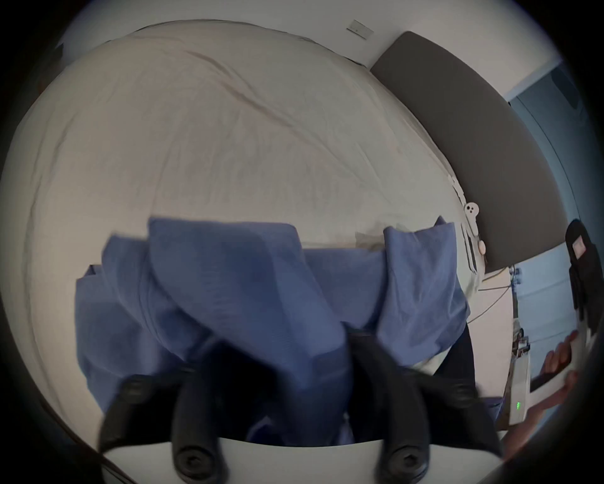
Seen from the camera, which is farther off, pixel [344, 165] or pixel [385, 109]? Answer: Pixel [385, 109]
Give an estimate of the distance between pixel [385, 109] and pixel [192, 127]. Answer: 58.7 cm
Judging from the image, how far is pixel [258, 112] from pixel [400, 215]? Answer: 23.5 cm
